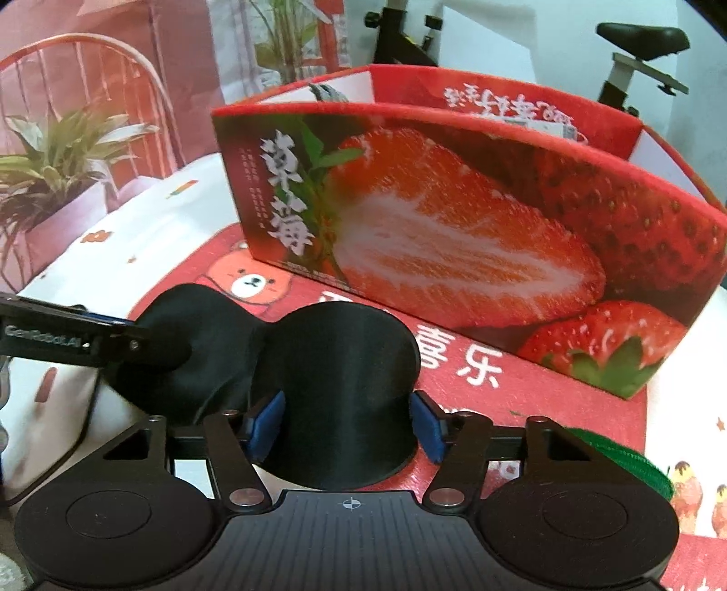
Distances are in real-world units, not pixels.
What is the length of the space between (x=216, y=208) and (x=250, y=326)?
0.746ft

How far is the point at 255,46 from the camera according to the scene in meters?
0.467

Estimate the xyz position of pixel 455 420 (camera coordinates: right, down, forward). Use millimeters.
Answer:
(35, 34, 104)

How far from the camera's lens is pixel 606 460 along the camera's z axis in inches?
2.42

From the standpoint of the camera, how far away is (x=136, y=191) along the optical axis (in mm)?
426

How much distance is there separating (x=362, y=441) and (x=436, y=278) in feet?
0.313

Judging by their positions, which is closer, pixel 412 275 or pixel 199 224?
pixel 412 275

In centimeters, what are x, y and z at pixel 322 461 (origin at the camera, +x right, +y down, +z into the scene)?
(-1.2, 6.2, 13.6)

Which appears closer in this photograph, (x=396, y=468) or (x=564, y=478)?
(x=564, y=478)

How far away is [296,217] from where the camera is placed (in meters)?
0.209

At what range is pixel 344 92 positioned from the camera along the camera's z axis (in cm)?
28.5

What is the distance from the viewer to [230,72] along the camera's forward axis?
0.461 m

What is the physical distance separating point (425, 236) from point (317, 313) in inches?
2.64

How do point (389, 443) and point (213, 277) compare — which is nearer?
point (389, 443)

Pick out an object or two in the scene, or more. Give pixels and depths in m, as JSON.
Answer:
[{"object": "strawberry box", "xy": [455, 237], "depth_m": 0.156}]

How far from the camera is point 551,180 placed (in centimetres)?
11.0

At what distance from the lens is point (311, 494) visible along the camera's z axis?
0.207 feet

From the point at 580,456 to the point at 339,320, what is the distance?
0.385 ft
